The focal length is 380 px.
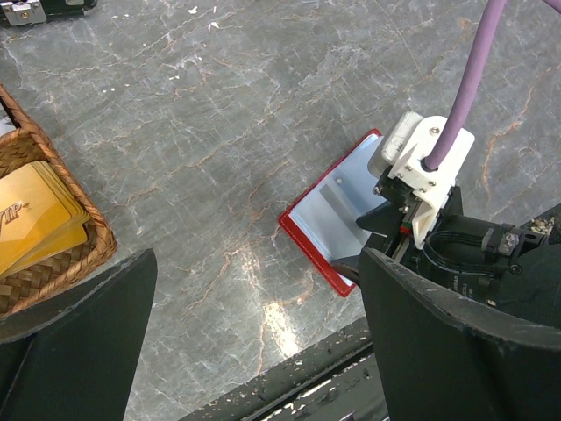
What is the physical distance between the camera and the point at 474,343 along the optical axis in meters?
0.072

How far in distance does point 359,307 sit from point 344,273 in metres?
0.057

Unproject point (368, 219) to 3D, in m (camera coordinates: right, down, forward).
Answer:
(0.082, 0.009, 0.362)

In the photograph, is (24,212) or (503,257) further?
(24,212)

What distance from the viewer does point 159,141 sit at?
13.53 inches

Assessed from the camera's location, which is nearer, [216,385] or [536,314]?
[536,314]

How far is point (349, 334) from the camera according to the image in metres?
0.378

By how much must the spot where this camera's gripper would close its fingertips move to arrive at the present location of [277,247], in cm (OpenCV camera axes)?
(0.6, 1.7, 21.6)

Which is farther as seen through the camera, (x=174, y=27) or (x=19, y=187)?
(x=174, y=27)

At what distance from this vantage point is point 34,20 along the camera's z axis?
12.27 inches

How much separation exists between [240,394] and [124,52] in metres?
0.329

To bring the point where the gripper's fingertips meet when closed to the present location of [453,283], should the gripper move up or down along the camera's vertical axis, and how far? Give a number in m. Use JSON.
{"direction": "down", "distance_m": 0.028}

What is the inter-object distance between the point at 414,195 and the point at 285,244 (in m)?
0.168

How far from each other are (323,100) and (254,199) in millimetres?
136

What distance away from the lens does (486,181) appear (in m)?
0.469

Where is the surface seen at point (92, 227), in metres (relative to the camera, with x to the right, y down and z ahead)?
(-0.156, 0.014, 0.307)

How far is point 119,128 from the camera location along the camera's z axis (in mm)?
333

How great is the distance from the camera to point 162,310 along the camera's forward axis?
0.321m

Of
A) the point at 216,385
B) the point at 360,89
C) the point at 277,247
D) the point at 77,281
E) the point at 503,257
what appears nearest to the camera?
the point at 503,257

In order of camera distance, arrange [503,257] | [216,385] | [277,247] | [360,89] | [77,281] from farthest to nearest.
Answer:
[360,89] > [277,247] > [216,385] > [77,281] > [503,257]

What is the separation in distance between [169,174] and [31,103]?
130 millimetres

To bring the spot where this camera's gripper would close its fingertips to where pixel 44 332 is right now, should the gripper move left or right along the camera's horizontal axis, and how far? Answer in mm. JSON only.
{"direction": "left", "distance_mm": 37}

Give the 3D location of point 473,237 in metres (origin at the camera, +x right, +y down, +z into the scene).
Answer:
(0.126, 0.018, 0.254)

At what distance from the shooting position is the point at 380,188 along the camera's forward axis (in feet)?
0.757

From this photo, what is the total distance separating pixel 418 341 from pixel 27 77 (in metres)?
0.364

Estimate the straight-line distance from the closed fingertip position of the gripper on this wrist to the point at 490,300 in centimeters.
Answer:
16.4

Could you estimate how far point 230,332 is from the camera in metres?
0.337
